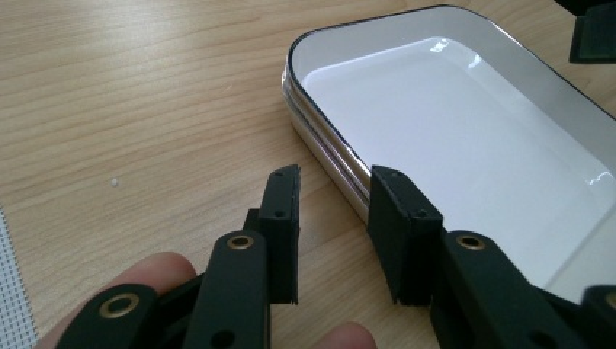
I need to know: is the spot at column 278, row 194 nearer the camera than the tray seen at column 467, row 131 is? Write 1 for yes and 0 for no.

1

From the camera, how far is the spot at column 143, row 23? Round it. Reply in plain English.

Roughly 0.17 m from the viewpoint.

depth of the spot at column 311, row 118
Round it. Reply in plain English.

I'd estimate 0.12 m.

I'm trying to figure out if the spot at column 529, row 37 or the spot at column 475, row 80 is closer to the camera. Which? Reply in plain English.

The spot at column 475, row 80 is closest.

How far away from the viewer does the spot at column 361, row 265 sit? Round it. Reply in plain English.

It's roughly 0.12 m from the lens.

